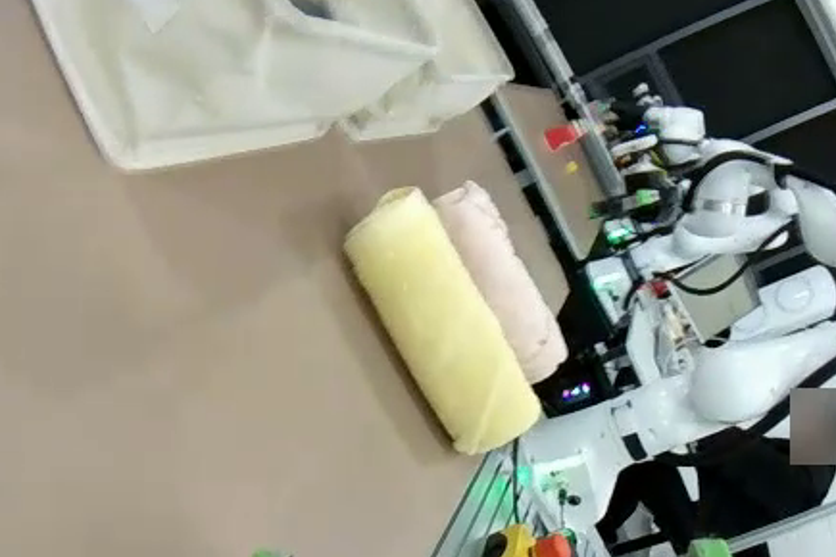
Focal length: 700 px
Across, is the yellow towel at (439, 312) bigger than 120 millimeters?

No

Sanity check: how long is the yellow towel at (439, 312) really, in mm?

212 millimeters

